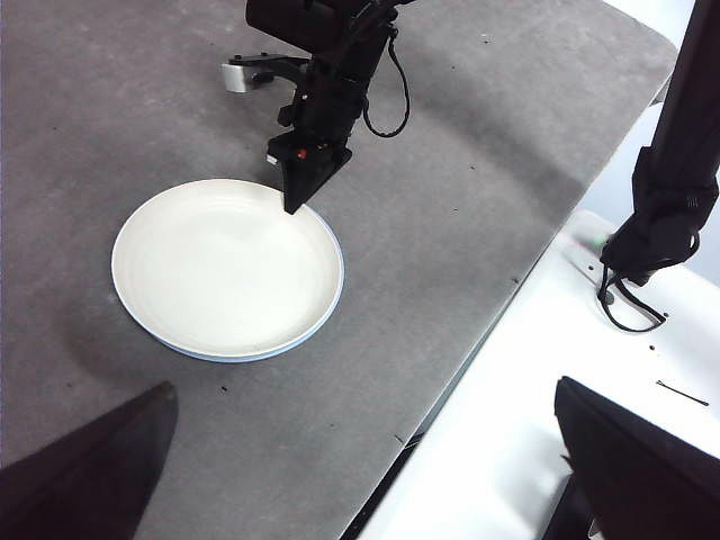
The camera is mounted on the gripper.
Q: The white plate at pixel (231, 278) sits on which side of the fingers, left or right? Reply in plain English.
A: Left.
Q: Is the white plate beyond where the jaws end up after a 19 cm advance along their pointing direction? Write 1 for yes and 0 for no.
A: 1
